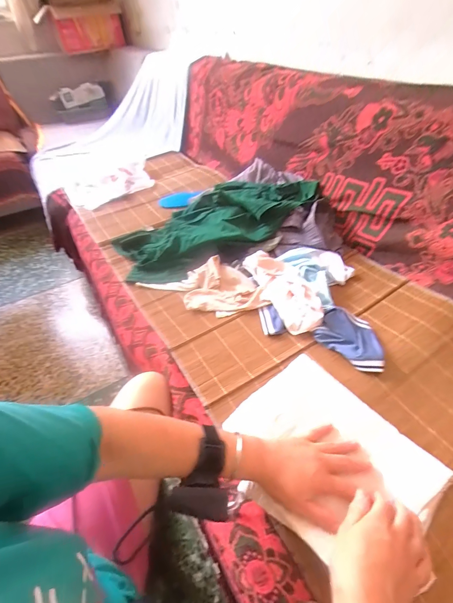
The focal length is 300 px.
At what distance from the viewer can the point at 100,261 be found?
2.967 ft

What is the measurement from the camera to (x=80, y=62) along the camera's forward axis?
1.65 metres

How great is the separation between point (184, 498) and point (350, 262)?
686mm

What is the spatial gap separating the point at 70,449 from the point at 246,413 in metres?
0.28

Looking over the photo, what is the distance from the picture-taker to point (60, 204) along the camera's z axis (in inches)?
49.48

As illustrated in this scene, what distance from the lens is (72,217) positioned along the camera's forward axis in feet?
3.71

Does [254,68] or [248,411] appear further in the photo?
[254,68]

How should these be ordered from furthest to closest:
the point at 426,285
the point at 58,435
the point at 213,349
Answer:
the point at 426,285
the point at 213,349
the point at 58,435

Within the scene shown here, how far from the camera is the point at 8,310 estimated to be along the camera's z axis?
133.5 cm

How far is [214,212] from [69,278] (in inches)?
37.05

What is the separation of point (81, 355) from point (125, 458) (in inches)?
37.50

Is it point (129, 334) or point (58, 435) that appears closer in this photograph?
point (58, 435)

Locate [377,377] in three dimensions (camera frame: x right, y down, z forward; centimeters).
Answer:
(28.7, 14.5, 56.8)

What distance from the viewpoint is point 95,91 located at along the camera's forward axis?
181.2 centimetres

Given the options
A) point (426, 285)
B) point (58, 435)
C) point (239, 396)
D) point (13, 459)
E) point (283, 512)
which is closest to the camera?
point (13, 459)

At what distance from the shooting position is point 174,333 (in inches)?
26.74

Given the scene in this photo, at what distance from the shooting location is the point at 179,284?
0.79 meters

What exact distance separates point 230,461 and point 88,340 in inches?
39.88

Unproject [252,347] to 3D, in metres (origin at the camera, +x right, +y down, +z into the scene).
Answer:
(0.056, 0.098, 0.641)

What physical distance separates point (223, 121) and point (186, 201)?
385mm

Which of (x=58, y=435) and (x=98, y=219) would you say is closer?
(x=58, y=435)

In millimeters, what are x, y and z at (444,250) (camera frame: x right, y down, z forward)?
(481, -112, 659)

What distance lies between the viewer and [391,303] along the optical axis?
696 mm
